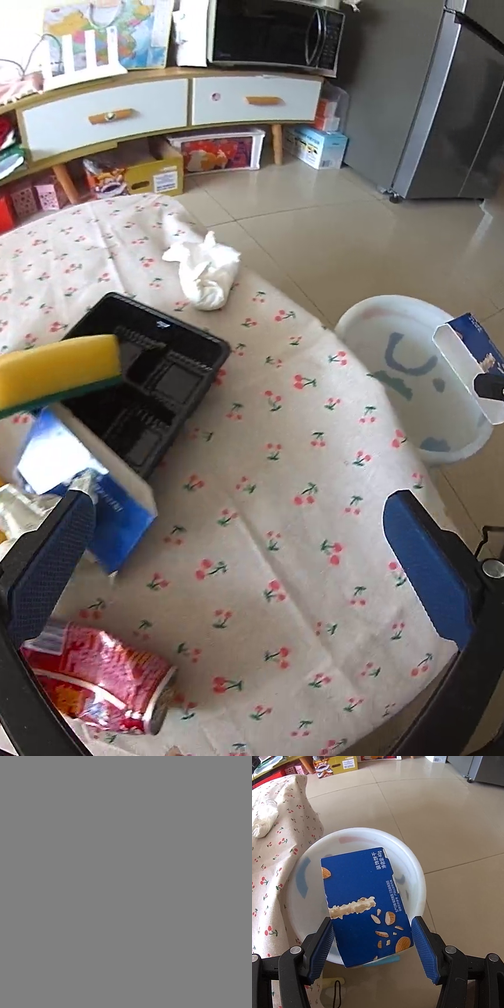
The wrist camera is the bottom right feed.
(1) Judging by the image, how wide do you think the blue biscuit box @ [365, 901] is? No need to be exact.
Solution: 6 cm.
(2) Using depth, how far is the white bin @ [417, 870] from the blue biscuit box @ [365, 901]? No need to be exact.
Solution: 10 cm.
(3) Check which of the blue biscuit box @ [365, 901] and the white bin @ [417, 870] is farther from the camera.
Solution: The white bin.
